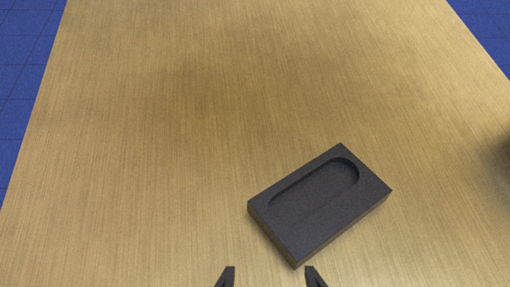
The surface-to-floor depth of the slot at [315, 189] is 0.6 cm.
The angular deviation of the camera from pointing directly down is 38 degrees.
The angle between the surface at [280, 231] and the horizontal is 0 degrees.
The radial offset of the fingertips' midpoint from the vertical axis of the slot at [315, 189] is 7.5 cm.
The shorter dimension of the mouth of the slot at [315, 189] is 2.4 cm.
